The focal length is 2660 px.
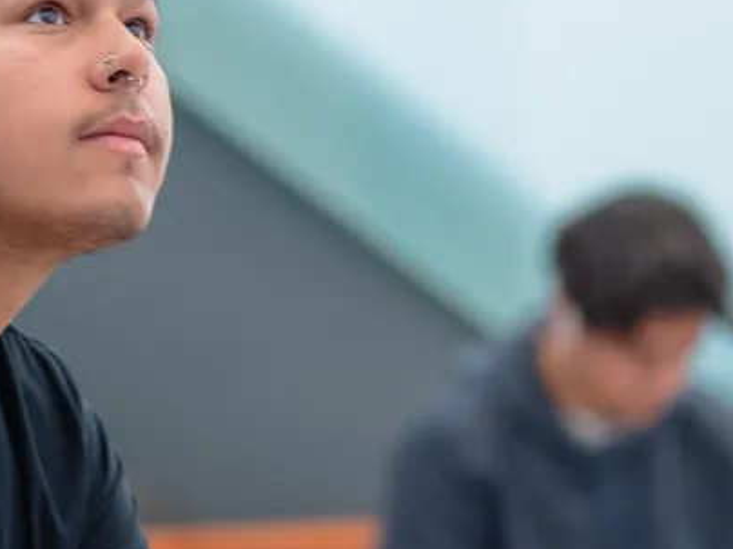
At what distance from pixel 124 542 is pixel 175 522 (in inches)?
86.3

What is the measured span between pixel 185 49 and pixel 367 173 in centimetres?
29

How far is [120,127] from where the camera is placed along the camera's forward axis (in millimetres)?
1290

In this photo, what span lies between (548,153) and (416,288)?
0.29 metres

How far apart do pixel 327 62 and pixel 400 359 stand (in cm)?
43

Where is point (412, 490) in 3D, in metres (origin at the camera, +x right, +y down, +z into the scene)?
(0.05, 0.22, 2.76)

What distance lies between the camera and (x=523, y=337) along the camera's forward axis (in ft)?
9.39

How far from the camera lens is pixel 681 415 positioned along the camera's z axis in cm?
295

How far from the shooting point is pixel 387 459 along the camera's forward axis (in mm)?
3586

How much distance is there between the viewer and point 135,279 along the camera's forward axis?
3237 mm

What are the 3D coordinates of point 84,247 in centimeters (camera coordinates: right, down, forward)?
(-14, -1, 130)

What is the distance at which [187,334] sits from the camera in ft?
10.9

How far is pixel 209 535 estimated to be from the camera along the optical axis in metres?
3.06

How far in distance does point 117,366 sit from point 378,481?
447 millimetres

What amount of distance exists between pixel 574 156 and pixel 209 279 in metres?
0.59

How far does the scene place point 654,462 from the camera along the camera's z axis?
9.49ft

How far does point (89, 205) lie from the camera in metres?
1.28

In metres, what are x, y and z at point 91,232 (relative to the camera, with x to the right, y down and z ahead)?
(-0.13, -0.02, 1.29)
